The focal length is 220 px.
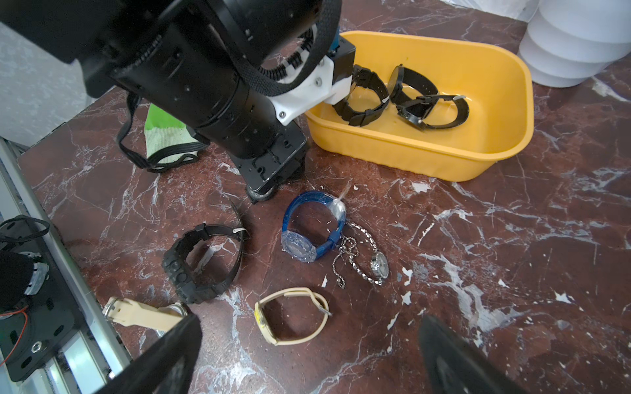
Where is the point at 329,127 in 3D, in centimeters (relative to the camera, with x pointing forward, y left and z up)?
(24.7, -2.3, 7.3)

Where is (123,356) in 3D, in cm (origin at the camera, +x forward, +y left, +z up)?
(23.1, 19.3, -15.4)

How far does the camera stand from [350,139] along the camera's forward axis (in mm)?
255

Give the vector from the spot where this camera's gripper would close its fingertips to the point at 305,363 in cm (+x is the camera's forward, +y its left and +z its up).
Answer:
(11.5, 0.3, -9.5)

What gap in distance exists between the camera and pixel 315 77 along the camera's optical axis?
193 millimetres

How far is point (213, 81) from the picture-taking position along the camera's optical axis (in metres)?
0.13

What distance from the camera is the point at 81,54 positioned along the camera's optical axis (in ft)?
0.30

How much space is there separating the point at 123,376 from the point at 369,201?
0.25 m

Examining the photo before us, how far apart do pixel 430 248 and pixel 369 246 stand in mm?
65

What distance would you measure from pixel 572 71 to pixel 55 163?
76.0cm

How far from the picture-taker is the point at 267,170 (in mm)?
198

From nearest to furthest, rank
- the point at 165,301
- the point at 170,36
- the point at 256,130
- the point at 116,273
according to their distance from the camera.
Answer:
the point at 170,36 < the point at 256,130 < the point at 165,301 < the point at 116,273

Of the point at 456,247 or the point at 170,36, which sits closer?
the point at 170,36

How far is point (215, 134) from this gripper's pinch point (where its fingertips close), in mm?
132

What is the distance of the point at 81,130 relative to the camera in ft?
1.26

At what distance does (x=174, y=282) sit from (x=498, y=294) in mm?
311

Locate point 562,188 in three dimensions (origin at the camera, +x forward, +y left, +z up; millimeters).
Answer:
(254, -291, 11)

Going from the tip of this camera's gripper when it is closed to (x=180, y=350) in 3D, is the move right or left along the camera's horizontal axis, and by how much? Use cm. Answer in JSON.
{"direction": "left", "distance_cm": 4.7}

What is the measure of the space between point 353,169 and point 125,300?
28.4 cm

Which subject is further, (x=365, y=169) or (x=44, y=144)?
(x=44, y=144)

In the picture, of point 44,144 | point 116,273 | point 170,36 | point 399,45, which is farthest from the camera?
point 44,144

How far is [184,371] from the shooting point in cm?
8.4

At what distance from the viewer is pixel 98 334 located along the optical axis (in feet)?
0.80

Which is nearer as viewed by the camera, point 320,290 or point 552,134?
point 320,290

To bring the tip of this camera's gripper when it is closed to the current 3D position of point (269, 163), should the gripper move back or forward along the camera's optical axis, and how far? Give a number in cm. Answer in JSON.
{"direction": "forward", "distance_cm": 10.3}

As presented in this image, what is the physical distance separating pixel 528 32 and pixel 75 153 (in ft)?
2.29

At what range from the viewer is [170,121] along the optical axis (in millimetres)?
351
